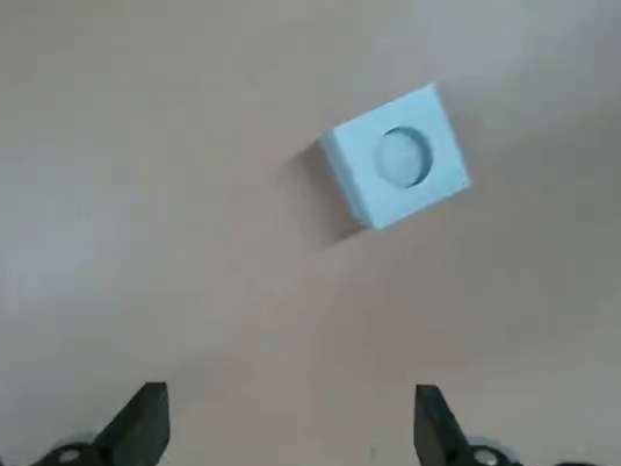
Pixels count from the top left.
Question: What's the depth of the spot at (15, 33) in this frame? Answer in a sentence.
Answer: It's 15.4 in away.

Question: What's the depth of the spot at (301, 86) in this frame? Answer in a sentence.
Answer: It's 16.5 in away.

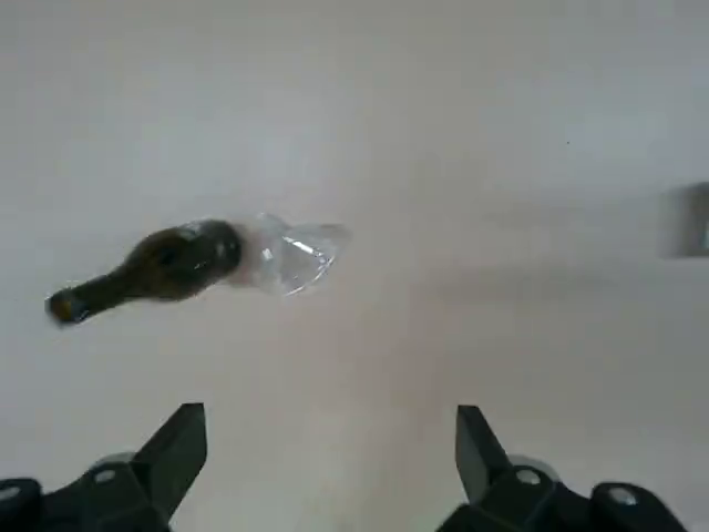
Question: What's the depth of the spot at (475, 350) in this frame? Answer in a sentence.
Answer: It's 24.2 in away.

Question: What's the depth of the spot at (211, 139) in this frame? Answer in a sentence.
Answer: It's 22.7 in away.

